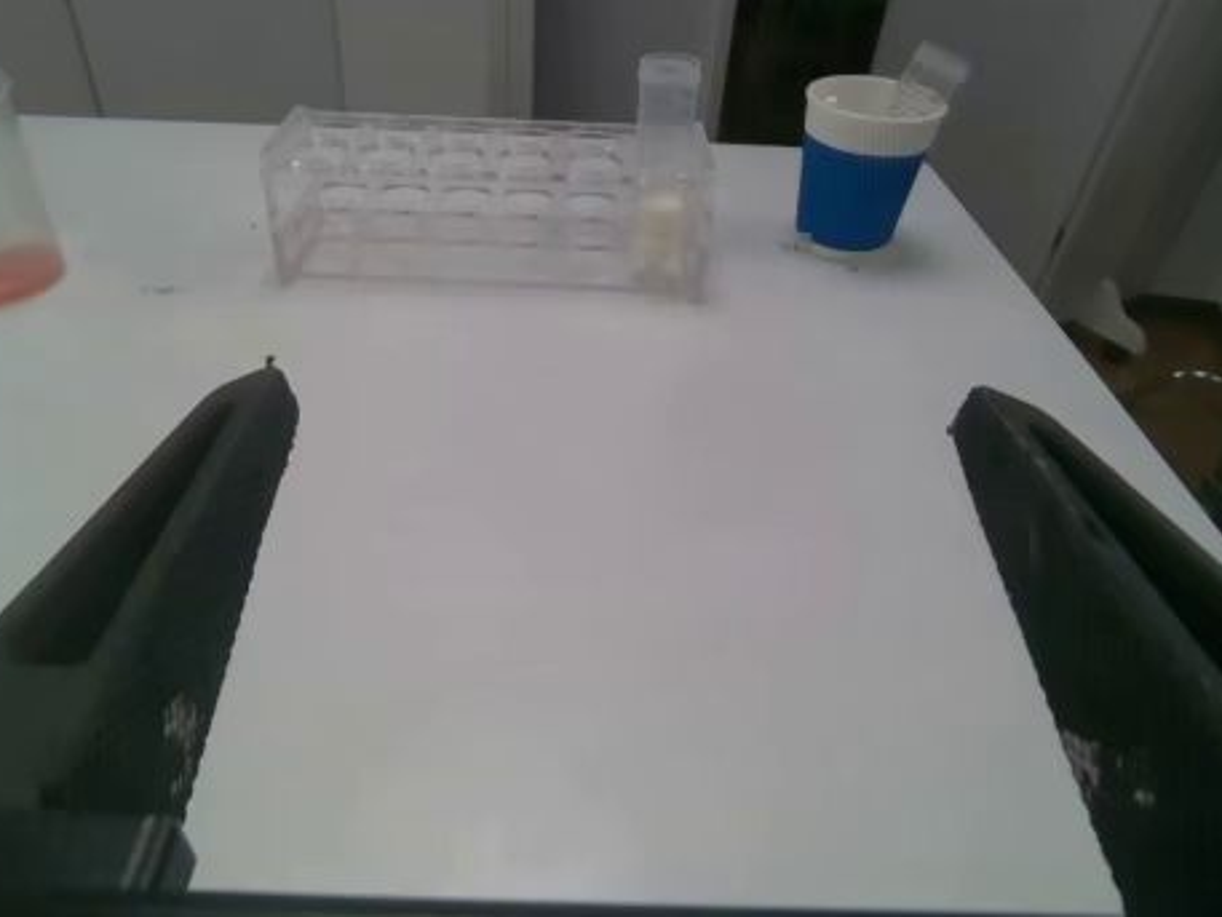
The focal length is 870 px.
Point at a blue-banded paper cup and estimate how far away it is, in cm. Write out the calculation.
Position in the image: (865, 132)
Endpoints: (861, 251), (879, 78)
Apparent size = √((879 - 861)² + (251 - 78)²) = 174 px
Actual size ≈ 10.3 cm
Distance from the camera = focal length × actual size / apparent size = 870 × 10.3 / 174 = 51.5 cm
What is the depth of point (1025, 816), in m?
0.262
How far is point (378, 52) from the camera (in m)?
1.251
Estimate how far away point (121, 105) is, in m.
1.388
